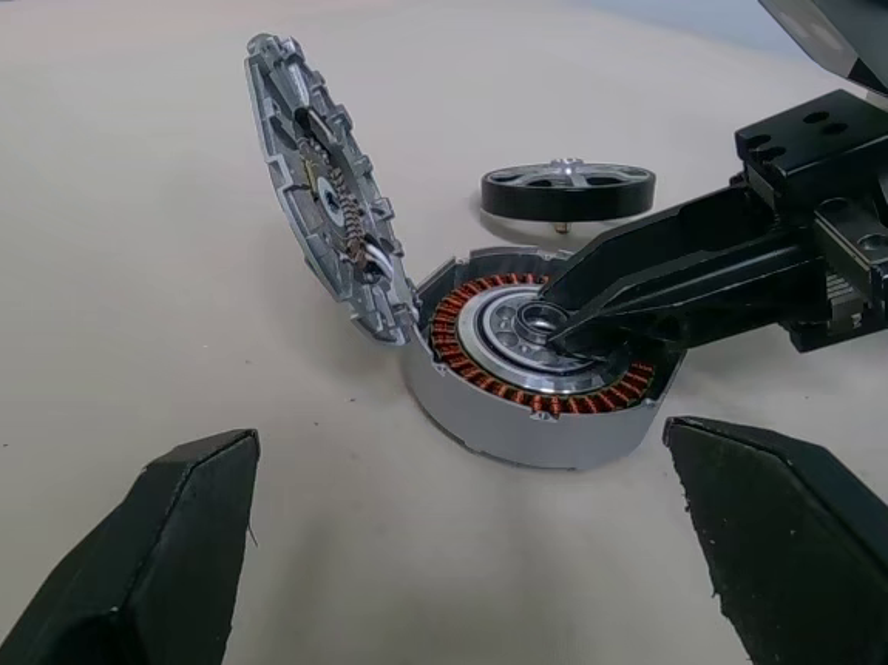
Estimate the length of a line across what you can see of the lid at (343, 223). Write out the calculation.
Real size ~ 7.5 cm
Opposite edges: (259, 35), (398, 345)
Apparent size = sqrt((398 - 259)**2 + (345 - 35)**2) = 340 px
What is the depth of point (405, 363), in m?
0.20
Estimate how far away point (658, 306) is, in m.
0.16
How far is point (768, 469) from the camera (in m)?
0.08
